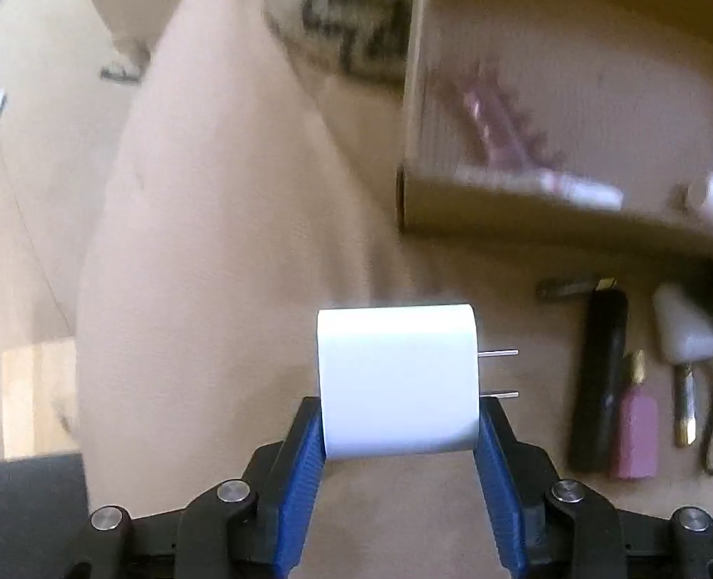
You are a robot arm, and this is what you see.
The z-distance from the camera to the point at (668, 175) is 8.0 inches.
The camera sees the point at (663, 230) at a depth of 4.9 inches.
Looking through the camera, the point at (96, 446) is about 7.3 inches away.
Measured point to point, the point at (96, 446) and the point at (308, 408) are 5.9 inches apart.
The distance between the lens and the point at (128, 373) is 7.7 inches.
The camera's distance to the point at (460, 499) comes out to 6.6 inches.
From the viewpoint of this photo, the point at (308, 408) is 4.4 inches away.
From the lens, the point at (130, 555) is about 2.5 inches away.
